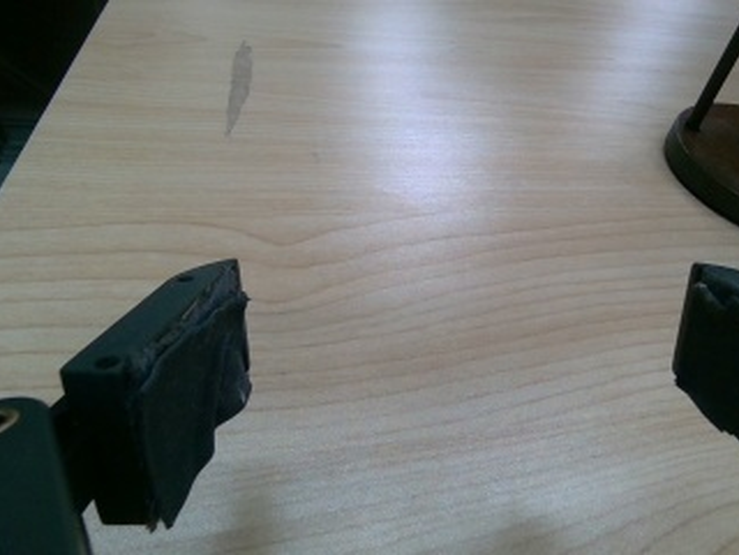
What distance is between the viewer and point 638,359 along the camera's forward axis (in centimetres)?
14.7

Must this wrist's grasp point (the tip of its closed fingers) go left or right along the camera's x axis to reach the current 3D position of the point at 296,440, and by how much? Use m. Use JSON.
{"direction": "left", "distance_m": 0.036}

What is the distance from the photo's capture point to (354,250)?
0.560ft

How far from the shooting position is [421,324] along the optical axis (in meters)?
0.15

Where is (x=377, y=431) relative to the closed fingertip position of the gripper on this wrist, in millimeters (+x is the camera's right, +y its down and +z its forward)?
(-17, 31, 14)

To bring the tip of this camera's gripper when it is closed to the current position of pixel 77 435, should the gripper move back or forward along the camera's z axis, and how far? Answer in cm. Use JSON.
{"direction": "back", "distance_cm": 4.6}

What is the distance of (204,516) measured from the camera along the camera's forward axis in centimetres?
11.1

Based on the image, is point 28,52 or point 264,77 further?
point 28,52

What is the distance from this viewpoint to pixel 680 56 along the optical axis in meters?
0.33

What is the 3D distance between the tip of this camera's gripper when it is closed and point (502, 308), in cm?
5.1

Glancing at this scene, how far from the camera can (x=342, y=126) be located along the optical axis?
225 millimetres

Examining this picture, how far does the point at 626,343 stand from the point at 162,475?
0.445 ft

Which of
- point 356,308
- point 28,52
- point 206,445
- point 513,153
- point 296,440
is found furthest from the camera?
point 28,52

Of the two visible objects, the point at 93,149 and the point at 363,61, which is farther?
the point at 363,61

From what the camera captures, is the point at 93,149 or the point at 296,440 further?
the point at 93,149

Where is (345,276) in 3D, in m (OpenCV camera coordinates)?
(-0.007, 0.000, 0.162)

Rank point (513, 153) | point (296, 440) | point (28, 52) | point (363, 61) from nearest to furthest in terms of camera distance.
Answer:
point (296, 440), point (513, 153), point (363, 61), point (28, 52)

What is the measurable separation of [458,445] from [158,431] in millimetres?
78

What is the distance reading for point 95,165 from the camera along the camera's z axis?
0.630ft

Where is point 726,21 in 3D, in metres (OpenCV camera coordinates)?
(0.302, -0.216, 0.397)

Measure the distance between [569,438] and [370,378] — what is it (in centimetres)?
5.5

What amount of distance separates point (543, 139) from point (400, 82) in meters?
0.08

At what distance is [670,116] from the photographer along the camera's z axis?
26.3 cm

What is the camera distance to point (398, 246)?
0.17 metres

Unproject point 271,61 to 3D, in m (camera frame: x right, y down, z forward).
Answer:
(-0.050, -0.111, 0.263)

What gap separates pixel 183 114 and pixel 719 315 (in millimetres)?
212

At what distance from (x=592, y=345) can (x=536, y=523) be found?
6.0 centimetres
